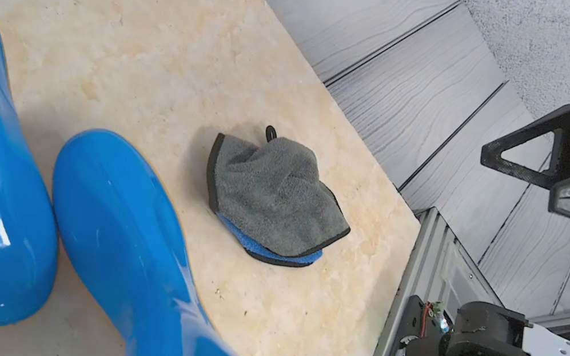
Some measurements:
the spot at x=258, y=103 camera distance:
52 centimeters.
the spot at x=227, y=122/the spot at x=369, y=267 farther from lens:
The spot at x=369, y=267.
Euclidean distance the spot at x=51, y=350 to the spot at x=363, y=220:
43 centimeters.
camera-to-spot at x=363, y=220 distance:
58 centimeters.
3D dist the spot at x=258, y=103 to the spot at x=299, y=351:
29 centimeters.
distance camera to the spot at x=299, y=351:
41 centimeters.
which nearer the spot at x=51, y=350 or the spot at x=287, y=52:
The spot at x=51, y=350.
